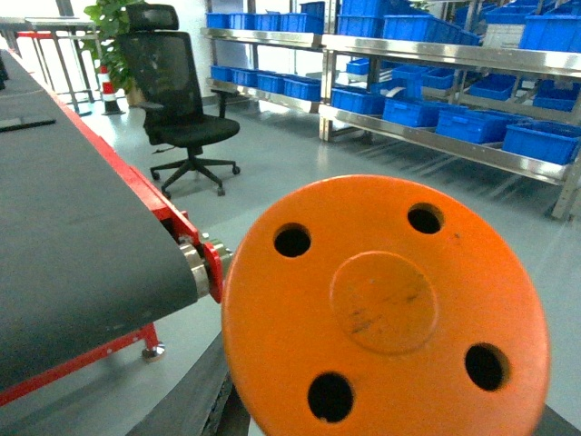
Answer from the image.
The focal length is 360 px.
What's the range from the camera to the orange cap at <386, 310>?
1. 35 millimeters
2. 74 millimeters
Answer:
2.
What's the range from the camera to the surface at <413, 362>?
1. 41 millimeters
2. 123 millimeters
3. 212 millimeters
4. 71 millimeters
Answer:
4.
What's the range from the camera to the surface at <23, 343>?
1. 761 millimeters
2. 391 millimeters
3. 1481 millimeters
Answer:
2.
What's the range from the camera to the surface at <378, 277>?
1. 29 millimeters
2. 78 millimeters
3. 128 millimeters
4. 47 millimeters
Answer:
2.
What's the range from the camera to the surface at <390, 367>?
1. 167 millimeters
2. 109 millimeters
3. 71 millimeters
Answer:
3.
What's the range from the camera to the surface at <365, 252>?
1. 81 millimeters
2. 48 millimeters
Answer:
1.
